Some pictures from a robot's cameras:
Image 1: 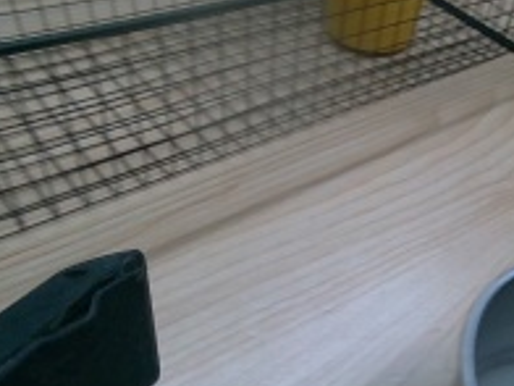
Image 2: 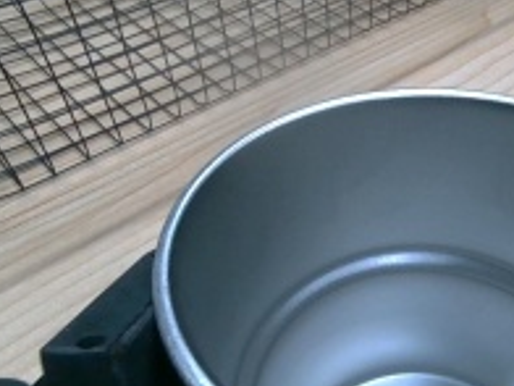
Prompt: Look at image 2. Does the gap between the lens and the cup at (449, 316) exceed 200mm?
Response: No

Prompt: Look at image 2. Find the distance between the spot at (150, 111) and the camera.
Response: 256mm

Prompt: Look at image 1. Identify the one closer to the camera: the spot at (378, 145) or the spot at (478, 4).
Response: The spot at (378, 145)

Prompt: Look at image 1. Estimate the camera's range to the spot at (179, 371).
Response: 205mm

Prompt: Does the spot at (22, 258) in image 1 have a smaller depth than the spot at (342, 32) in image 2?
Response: Yes

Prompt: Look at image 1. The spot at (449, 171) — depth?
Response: 287mm

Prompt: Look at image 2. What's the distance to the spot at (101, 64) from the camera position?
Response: 289mm

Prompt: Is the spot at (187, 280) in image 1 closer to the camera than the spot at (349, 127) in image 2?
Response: No

